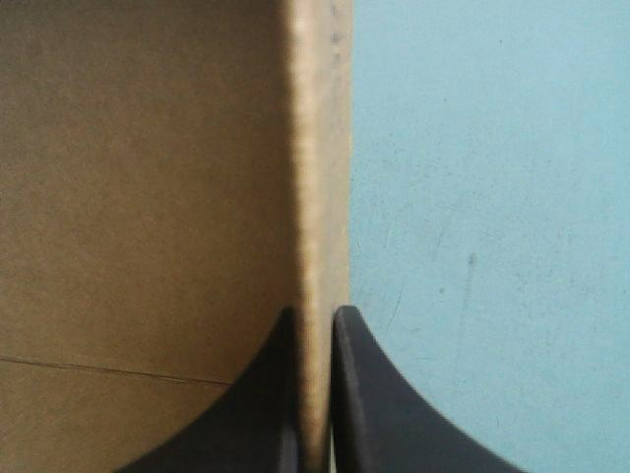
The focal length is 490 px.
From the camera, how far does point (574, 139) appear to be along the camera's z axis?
1.446ft

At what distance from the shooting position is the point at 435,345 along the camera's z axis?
0.381m

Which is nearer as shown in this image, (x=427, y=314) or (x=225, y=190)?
(x=225, y=190)

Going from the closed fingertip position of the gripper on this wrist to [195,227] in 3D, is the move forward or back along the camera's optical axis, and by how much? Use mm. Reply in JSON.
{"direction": "forward", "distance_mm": 51}

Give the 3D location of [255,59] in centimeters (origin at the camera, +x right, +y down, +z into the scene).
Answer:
(-1.8, -4.8, 15.3)

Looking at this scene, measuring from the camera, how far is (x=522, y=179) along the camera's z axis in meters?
0.425

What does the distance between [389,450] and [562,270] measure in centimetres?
39.7

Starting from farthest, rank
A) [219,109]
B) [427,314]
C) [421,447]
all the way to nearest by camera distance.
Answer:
[427,314] → [219,109] → [421,447]

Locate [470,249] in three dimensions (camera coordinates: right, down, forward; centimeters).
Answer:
(13.0, 3.0, 40.4)

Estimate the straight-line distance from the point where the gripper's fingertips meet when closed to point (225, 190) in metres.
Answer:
0.068

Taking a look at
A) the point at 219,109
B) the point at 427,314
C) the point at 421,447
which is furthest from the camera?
the point at 427,314

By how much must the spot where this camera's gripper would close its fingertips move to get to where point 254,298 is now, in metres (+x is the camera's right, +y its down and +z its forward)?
(-0.023, -0.002, 0.054)

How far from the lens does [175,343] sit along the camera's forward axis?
0.610ft

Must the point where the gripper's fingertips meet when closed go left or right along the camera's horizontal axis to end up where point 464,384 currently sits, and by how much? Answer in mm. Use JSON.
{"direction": "right", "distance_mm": 114}

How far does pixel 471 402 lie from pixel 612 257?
0.578 ft

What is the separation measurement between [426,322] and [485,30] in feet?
0.912

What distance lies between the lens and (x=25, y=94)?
17.0cm

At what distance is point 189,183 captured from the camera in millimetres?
169

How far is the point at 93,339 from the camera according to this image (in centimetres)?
19.2

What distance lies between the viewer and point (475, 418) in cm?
36.9

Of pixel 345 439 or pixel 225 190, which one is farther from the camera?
pixel 225 190

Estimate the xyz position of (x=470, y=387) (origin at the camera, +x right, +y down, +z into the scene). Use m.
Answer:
(0.120, 0.133, 0.375)

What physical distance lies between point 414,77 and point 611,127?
18.6 centimetres

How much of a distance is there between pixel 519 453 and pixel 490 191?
0.205 metres

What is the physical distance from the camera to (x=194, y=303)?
181 millimetres

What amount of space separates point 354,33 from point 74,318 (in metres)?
0.352

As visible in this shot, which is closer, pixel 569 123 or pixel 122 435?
pixel 122 435
